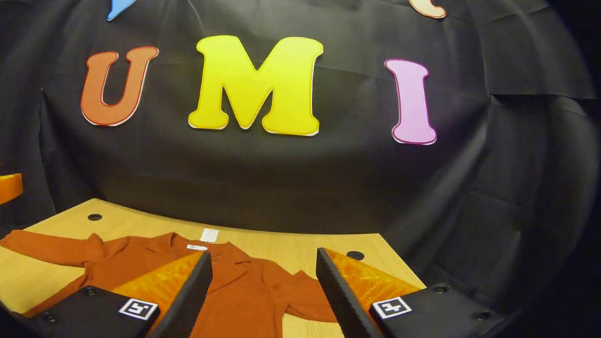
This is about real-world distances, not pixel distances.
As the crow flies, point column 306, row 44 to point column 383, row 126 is 34.5 centimetres.
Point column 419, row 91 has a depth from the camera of 61.4 centimetres.
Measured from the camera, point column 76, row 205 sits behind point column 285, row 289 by 10.3 centimetres.
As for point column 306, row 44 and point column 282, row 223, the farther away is point column 282, row 223.
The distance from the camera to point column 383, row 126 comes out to 61.4 centimetres.
